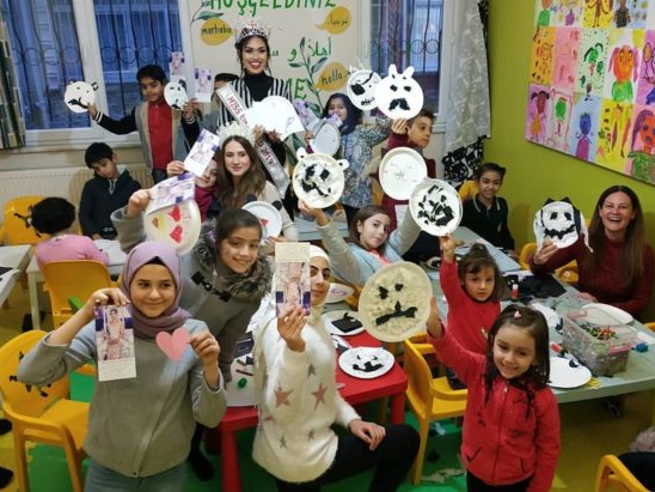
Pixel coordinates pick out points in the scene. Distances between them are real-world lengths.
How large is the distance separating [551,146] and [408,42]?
1.69 metres

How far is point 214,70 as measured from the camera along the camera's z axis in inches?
195

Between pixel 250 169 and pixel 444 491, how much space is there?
1928 mm

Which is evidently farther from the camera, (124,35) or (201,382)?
(124,35)

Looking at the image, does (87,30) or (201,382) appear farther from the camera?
(87,30)

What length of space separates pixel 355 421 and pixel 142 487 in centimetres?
77

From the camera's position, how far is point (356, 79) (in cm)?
416

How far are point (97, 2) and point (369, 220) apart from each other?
3.22 meters

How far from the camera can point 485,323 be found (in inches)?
98.9

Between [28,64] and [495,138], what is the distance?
393cm

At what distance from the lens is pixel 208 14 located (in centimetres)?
479

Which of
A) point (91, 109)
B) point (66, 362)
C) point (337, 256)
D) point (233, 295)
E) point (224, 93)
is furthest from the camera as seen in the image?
point (91, 109)

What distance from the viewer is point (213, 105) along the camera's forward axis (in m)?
4.78

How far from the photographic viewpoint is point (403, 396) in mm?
2482

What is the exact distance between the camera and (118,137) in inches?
196

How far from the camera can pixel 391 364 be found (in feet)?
8.15

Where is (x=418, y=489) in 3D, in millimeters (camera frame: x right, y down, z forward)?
(407, 1079, 2608)

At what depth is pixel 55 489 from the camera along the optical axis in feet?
8.82

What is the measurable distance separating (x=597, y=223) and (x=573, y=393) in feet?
4.43

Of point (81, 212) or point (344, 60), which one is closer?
point (81, 212)

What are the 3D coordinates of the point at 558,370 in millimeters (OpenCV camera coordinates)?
(976, 524, 2454)

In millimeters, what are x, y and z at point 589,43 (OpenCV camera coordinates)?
(1713, -1318, 3790)

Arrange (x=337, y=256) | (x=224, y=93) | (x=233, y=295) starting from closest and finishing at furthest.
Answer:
(x=233, y=295)
(x=337, y=256)
(x=224, y=93)
